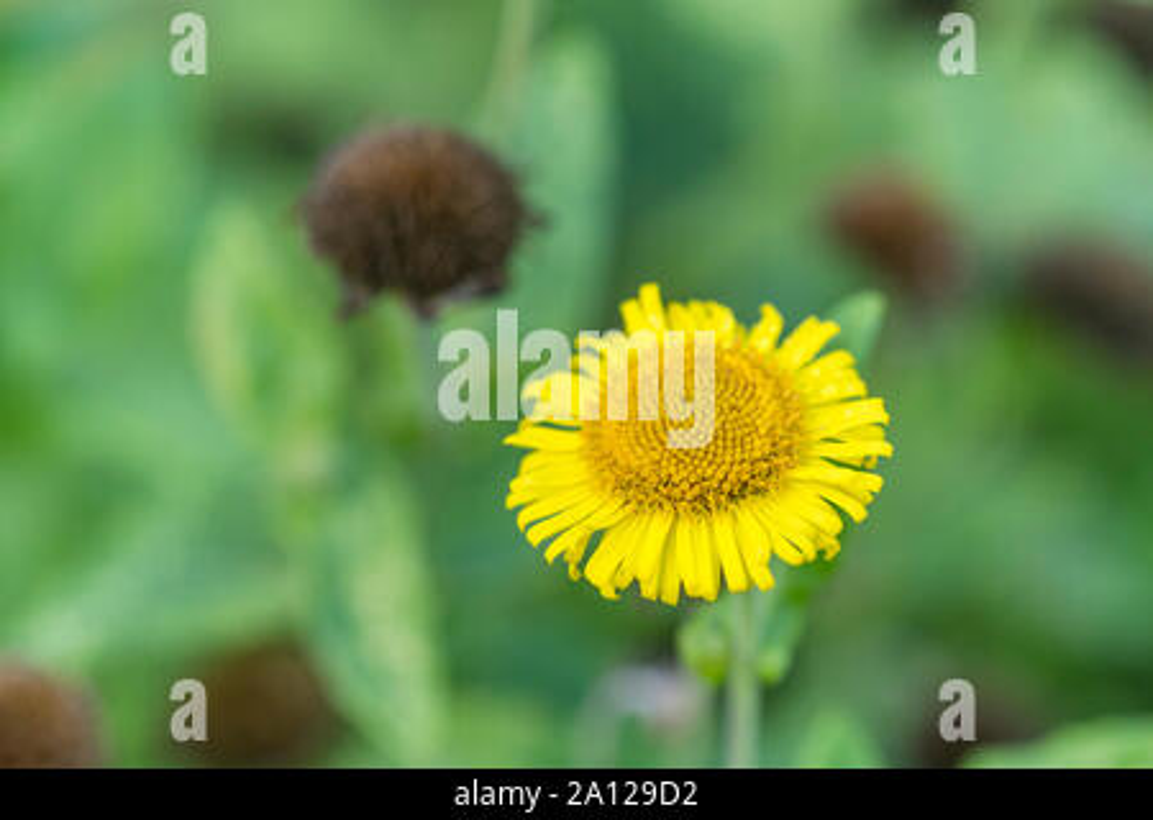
The surface at (1008, 316) — depth? No need to be exact. Spell it out.
Answer:
Twenty-two centimetres
The flower center at (721, 454) — depth? No need to be exact. Spell it out.
Answer:
Thirteen centimetres
The brown dried seed head at (416, 216) — depth? No need to be exact. Spell it out.
Answer:
Fifteen centimetres
The surface at (536, 106) — depth? No need to be exact. Spell it out.
Answer:
Nineteen centimetres
The surface at (1123, 457) — depth? No need to be exact. Spell it out.
Answer:
Twenty-two centimetres
The surface at (421, 188) — depth? No need to be exact. Spell it out.
Answer:
Sixteen centimetres
